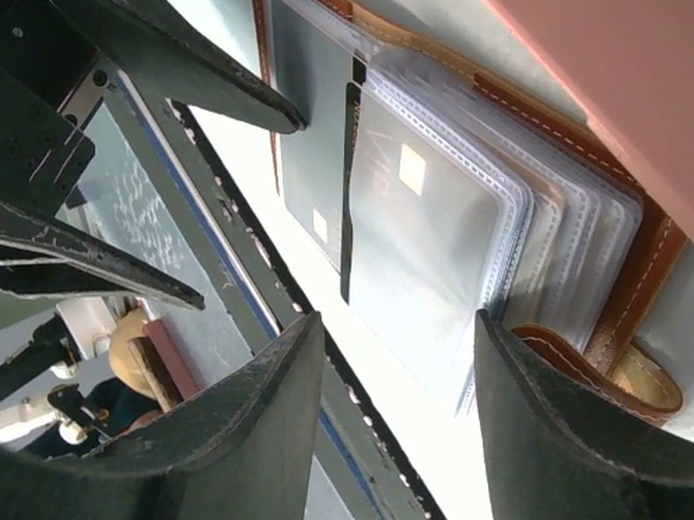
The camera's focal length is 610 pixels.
The Euclidean distance from the gripper fingertips to the brown card holder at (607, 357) is 2 inches.
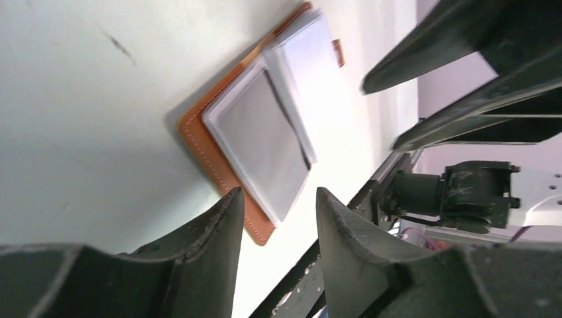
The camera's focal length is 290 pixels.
The Euclidean distance from the gripper fingertips to the brown card holder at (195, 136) is 2 inches.
